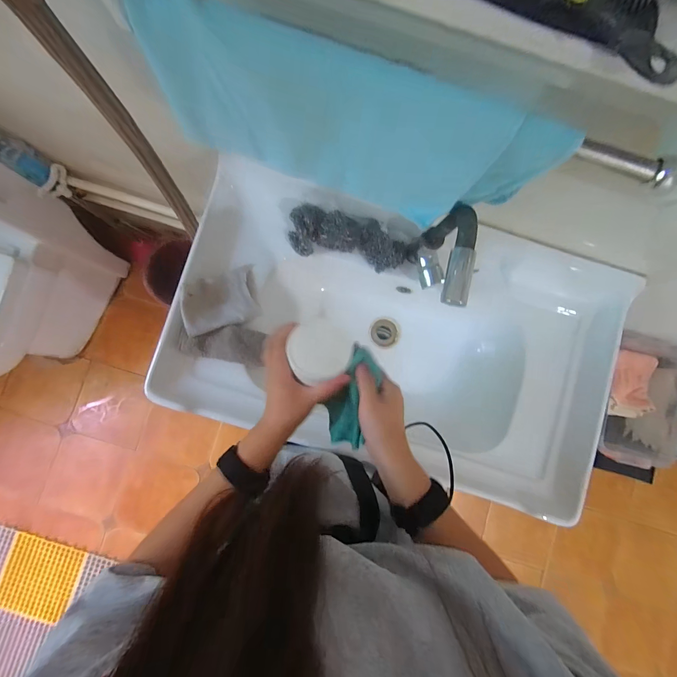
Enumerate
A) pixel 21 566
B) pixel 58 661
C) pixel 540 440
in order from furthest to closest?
pixel 21 566 > pixel 540 440 > pixel 58 661

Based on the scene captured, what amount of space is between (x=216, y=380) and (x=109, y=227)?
0.895m

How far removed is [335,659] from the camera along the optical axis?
0.182m

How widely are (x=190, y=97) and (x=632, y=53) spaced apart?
14.08 inches

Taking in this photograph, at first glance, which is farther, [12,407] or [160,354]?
[12,407]

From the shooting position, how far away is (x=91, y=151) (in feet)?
2.904

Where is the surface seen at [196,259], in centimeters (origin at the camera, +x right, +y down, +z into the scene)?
(-25.4, -14.0, 54.6)

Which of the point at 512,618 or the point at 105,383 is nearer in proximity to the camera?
the point at 512,618

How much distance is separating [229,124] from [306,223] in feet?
0.743

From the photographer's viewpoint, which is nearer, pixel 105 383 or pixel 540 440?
pixel 540 440

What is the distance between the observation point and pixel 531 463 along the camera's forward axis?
0.580 m

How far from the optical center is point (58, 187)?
87.7cm

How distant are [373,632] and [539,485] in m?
0.509

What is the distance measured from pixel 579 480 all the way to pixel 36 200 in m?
1.441

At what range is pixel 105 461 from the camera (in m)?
1.233

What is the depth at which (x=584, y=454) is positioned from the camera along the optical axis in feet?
1.786

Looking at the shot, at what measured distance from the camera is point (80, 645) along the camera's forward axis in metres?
0.207

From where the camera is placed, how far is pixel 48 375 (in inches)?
47.23

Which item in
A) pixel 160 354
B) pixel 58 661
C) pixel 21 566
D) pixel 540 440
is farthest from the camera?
pixel 21 566

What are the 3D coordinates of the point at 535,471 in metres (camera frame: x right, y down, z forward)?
(0.368, 0.249, 0.573)

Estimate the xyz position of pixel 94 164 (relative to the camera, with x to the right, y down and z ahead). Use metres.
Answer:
(-0.722, -0.514, 0.908)

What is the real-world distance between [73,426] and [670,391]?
198.6cm

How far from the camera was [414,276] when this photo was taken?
60.9cm
